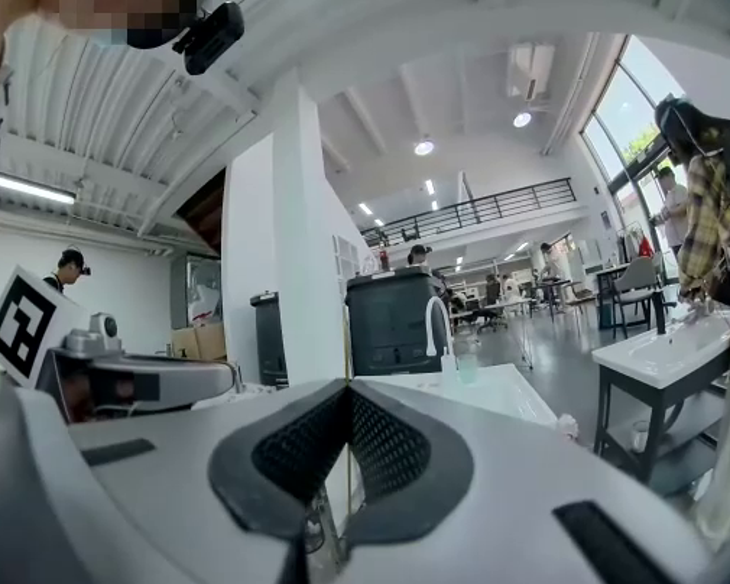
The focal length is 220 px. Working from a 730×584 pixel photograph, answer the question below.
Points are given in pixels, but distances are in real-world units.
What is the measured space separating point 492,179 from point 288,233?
620.9 cm

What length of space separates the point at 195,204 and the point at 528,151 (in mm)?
7503

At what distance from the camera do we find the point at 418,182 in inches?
219.45

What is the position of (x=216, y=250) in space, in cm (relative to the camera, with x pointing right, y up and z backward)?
(-208.3, 55.7, -263.2)

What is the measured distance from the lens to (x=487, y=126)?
4492 millimetres

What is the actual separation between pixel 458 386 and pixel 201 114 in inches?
99.73

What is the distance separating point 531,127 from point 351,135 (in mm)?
5003

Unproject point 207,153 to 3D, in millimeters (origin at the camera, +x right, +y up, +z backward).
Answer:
(-1392, 1214, -1438)

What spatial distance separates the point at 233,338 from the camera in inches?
57.28

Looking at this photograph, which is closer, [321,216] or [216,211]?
[321,216]

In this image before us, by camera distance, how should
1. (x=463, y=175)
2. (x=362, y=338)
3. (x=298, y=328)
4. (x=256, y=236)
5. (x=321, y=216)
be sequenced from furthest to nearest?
(x=463, y=175) → (x=256, y=236) → (x=362, y=338) → (x=321, y=216) → (x=298, y=328)

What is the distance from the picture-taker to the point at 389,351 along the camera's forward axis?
1.210 meters

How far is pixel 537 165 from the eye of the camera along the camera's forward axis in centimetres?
447.9

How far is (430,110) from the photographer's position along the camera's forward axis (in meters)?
4.116

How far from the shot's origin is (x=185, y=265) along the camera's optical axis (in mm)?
1890

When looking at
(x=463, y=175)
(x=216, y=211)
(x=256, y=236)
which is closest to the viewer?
(x=256, y=236)

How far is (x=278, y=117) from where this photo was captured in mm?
1069

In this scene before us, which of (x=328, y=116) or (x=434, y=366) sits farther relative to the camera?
(x=328, y=116)

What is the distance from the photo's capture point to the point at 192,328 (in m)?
1.319

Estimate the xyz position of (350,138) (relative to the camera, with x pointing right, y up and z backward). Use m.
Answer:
(-0.334, 3.975, -4.856)

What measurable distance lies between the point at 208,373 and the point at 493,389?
812 mm

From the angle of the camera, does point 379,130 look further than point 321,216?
Yes

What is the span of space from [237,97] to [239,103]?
1.78 inches
